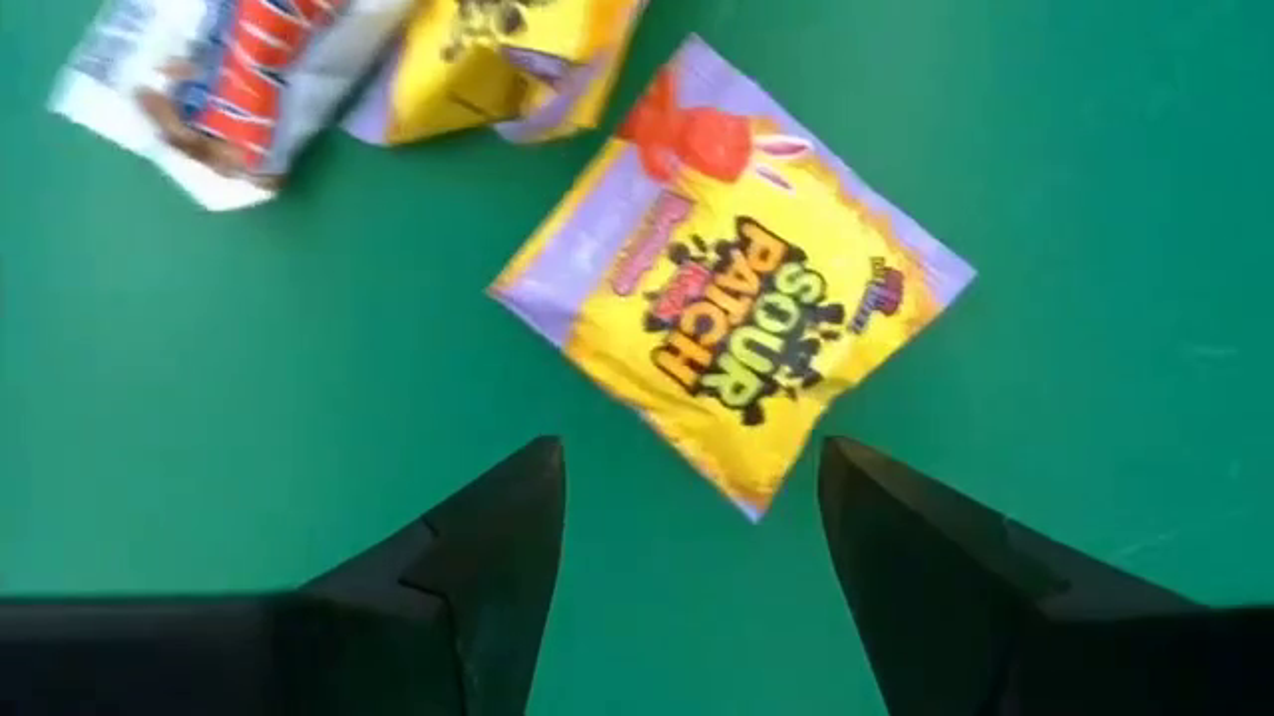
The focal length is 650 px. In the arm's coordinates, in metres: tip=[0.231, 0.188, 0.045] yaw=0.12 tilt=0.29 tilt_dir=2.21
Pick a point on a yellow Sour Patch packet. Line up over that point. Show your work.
Yellow Sour Patch packet: pixel (731, 305)
Going straight down, the gripper lands at: (706, 429)
Error right in the image ≈ 0.005 m
Error up in the image ≈ 0.026 m
Image right, in the arm's axes = (cos(yaw), sin(yaw)) = (cos(0.12), sin(0.12)) = (0.993, 0.120)
Image up, in the arm's axes = (-sin(yaw), cos(yaw)) = (-0.120, 0.993)
Move = error right × image right + error up × image up = 0.005 × (0.993, 0.120) + 0.026 × (-0.120, 0.993) = (0.002, 0.026) m
New position = tip + move = (0.231, 0.188) + (0.002, 0.026) = (0.233, 0.214) m
Length of the move = √(0.002² + 0.026²) = 0.026 m
Lined up before moving (within 0.02 m)? 0.026 ≥ 0.02, so no
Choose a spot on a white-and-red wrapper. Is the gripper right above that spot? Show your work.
White-and-red wrapper: pixel (229, 90)
Going straight down, the gripper lands at: (706, 429)
Error right in the image ≈ -0.099 m
Error up in the image ≈ 0.070 m
Image right, in the arm's axes = (cos(yaw), sin(yaw)) = (cos(0.12), sin(0.12)) = (0.993, 0.120)
Image up, in the arm's axes = (-sin(yaw), cos(yaw)) = (-0.120, 0.993)
Move = error right × image right + error up × image up = -0.099 × (0.993, 0.120) + 0.070 × (-0.120, 0.993) = (-0.107, 0.058) m
New position = tip + move = (0.231, 0.188) + (-0.107, 0.058) = (0.124, 0.246) m
Length of the move = √((-0.107)² + 0.058²) = 0.122 m
Lined up (within 0.02 m)? 0.122 ≥ 0.02, so no
